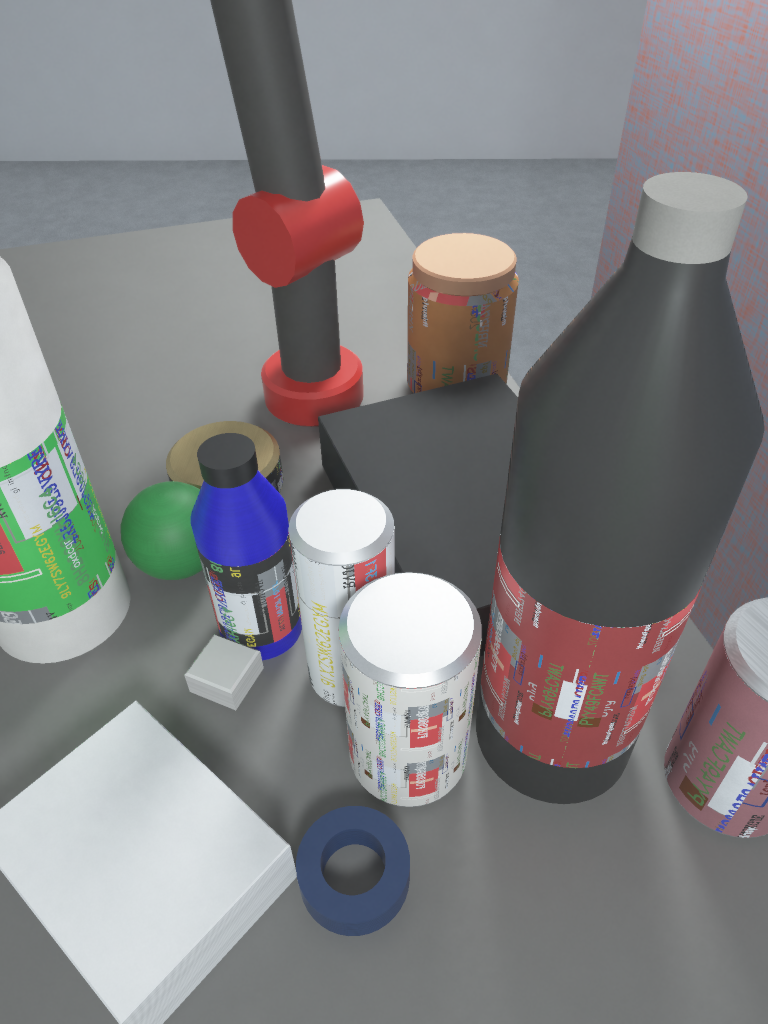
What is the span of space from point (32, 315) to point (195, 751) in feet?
1.817

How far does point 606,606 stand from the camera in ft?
0.988

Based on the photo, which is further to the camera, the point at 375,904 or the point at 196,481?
the point at 196,481

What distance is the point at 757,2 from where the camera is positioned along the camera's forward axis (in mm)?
783

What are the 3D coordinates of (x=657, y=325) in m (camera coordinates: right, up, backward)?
(0.086, 0.058, -0.242)

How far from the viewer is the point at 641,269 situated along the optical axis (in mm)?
241

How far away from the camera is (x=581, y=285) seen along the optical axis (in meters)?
2.615

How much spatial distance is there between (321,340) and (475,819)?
1.242ft

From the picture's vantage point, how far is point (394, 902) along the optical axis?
364mm

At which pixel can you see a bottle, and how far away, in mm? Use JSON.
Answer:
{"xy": [617, 498], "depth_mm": 263}

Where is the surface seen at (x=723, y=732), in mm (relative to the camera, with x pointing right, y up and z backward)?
(157, -102, -358)

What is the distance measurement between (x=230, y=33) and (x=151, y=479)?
31.5 cm

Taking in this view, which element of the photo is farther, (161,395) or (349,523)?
(161,395)

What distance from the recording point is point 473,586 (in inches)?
18.19

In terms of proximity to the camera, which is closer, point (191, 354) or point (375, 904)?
point (375, 904)

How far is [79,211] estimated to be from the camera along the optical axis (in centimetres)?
310.8

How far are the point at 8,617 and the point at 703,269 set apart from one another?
1.347 feet

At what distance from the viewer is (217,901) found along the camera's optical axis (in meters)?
0.347
